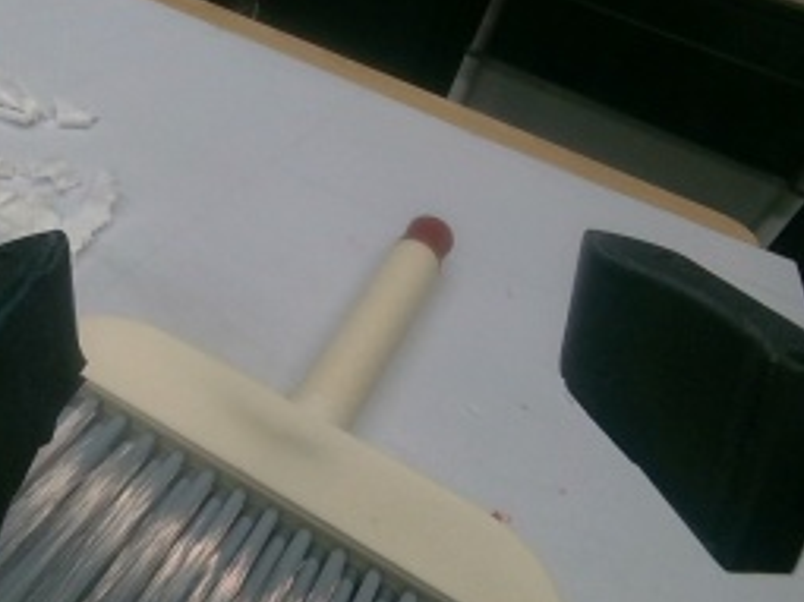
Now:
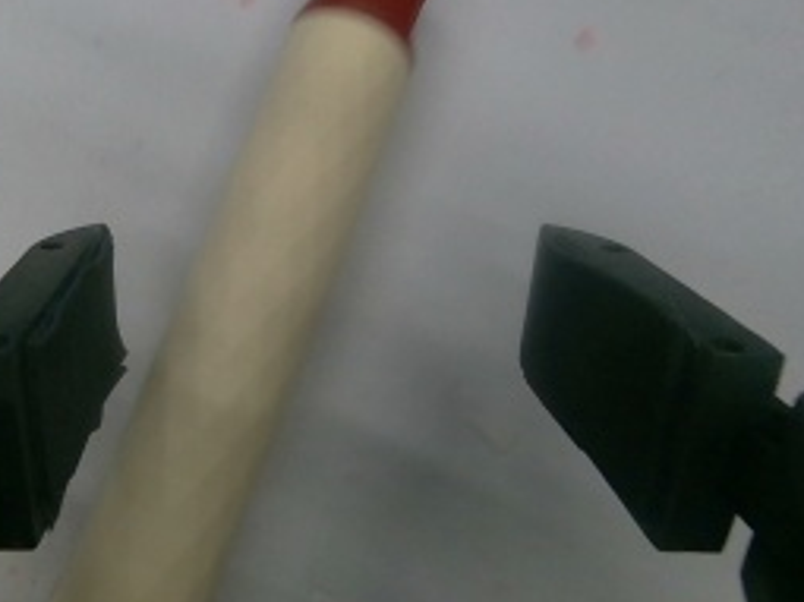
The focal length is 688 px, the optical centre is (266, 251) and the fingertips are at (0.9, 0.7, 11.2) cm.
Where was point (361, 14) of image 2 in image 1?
[421, 242]
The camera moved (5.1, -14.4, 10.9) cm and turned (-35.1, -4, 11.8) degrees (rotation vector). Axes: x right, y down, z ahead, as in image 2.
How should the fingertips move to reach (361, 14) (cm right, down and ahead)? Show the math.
Same point in image 1: (421, 242)
Lens distortion: small
Corrected for the turn = (421, 242) rotated by (35.1, 4, -11.8) degrees = (461, -301)
Parallax in y = -301 - 14 = -315 px
Pixels from centre = -301 - 251 = -552 px
Depth = (focal length · move down - pixels from centre · move ahead) / parallax = (688 · (-14.4) - (-552) · 10.9) / (-315) = (-9907.2 - (-6016.8)) / (-315) = -3890.4 / (-315) = 12.4 cm
Right of the camera = (x - centre x) · depth / focal length = (361 - 266) · 12.4 / 688 = 1.7 cm
Down from the camera = (y - centre y) · depth / focal length = (14 - 251) · 12.4 / 688 = -4.3 cm
From the fingertips = (right, down, depth) - fingertips = (1.7, -4.3, 12.4) - (0.9, 0.7, 11.2) = (0.8, -5.0, 1.2) cm
Between the fingers? no
